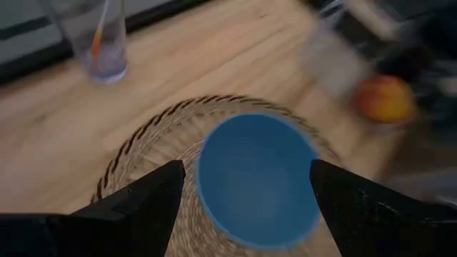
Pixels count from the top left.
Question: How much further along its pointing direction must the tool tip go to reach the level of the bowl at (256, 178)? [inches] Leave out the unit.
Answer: 6.2

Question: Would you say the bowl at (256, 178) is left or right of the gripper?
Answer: right

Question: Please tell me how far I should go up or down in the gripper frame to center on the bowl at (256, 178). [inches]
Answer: 4.0 down

